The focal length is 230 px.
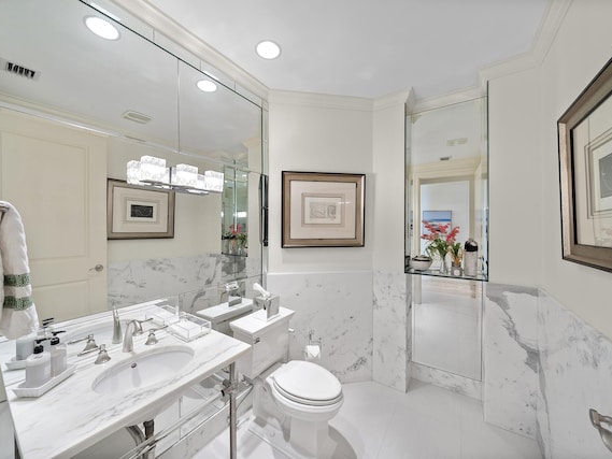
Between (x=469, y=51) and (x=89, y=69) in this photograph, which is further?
(x=469, y=51)

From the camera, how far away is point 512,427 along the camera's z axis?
157 centimetres

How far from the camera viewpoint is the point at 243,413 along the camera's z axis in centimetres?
167

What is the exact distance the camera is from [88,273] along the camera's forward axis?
1.04m

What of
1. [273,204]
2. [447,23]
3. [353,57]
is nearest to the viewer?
[447,23]

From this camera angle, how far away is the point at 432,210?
2.01m

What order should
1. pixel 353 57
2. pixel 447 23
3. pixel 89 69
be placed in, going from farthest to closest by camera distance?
pixel 353 57 > pixel 447 23 > pixel 89 69

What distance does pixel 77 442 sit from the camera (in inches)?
24.8

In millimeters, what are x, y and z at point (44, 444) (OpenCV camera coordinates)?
(-710, 584, 616)

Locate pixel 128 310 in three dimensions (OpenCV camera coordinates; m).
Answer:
(-0.90, 0.41, 1.16)

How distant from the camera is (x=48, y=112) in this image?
3.04 ft

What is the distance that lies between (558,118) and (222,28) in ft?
5.80

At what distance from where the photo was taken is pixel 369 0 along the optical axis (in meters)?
1.12

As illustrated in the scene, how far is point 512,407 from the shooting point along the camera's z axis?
5.15 feet

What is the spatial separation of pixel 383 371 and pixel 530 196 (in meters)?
1.68

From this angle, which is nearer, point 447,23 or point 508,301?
point 447,23

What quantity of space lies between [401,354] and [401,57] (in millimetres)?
2169

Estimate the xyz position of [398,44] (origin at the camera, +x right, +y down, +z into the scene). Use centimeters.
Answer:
(55, -111, 141)

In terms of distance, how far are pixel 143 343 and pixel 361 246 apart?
1589 mm

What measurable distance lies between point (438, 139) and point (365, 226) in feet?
3.16

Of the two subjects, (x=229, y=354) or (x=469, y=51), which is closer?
(x=229, y=354)

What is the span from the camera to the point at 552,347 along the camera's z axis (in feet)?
4.07

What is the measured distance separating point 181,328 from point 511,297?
80.6 inches
